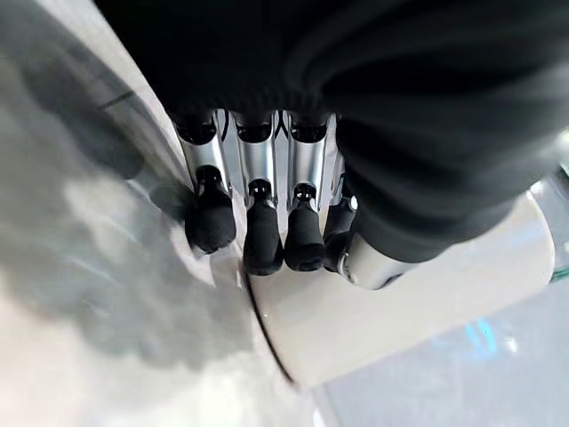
> Let me know the depth of the point at <300, 110>. Give it in m.
0.082
> As seen in the photo, which lies farther from the camera: the point at <146, 214> or the point at <435, 274>?
point at <435, 274>
> How far off is the point at <119, 163> from whoever took this picture in m?
0.084
